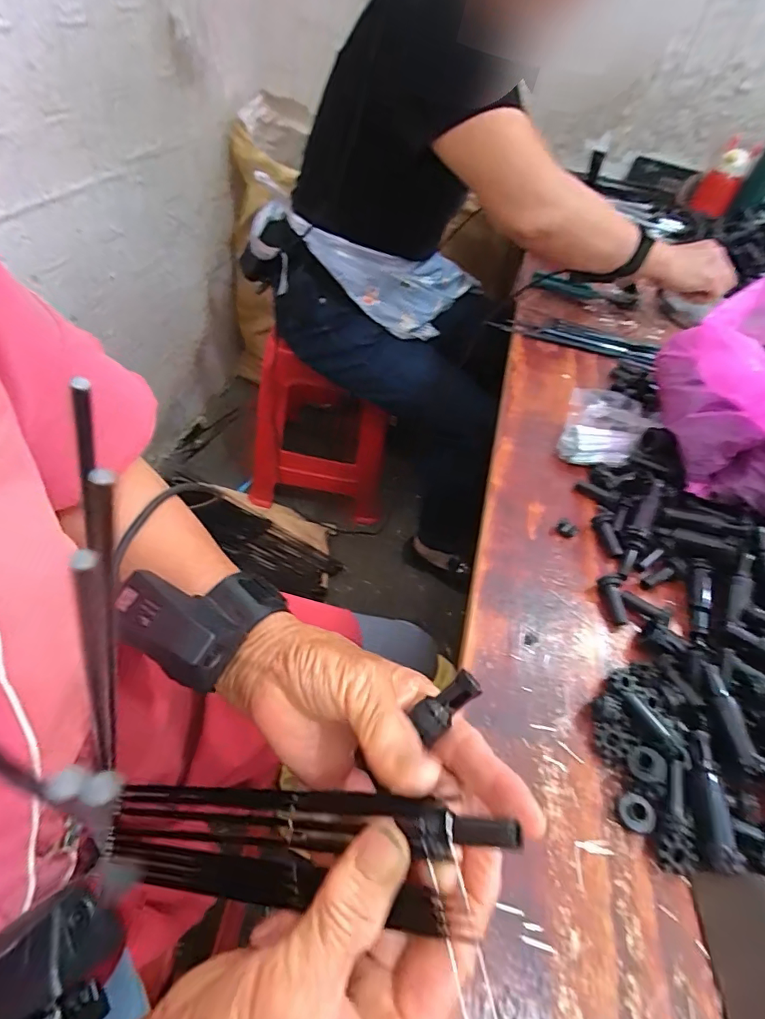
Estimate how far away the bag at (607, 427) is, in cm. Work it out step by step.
Edge pixels: (563, 425), (657, 425)
True span ~ 9.6 cm
Span in the image = 657 - 563 = 94 px
Focal length ~ 470 px
Depth = focal length * true span / span in the image = 470 * 9.6 / 94 = 48.0 cm
